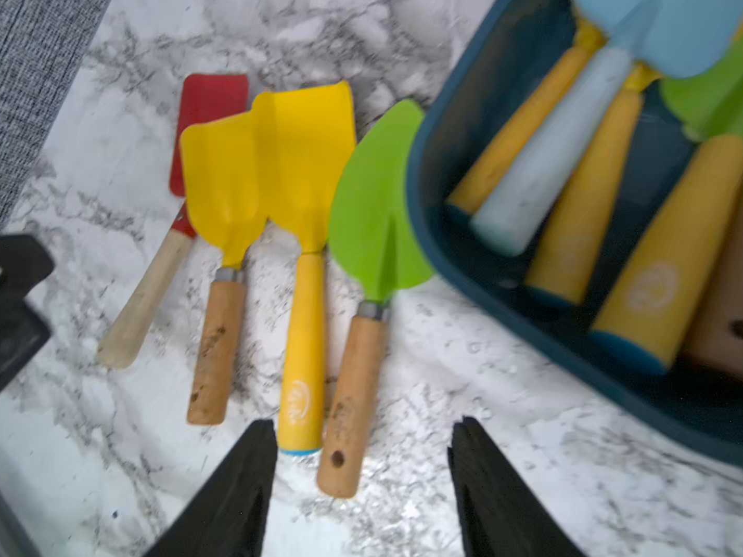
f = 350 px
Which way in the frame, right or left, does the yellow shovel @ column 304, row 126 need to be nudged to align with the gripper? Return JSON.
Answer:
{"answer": "right"}
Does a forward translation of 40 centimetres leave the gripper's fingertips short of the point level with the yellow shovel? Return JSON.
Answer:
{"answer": false}
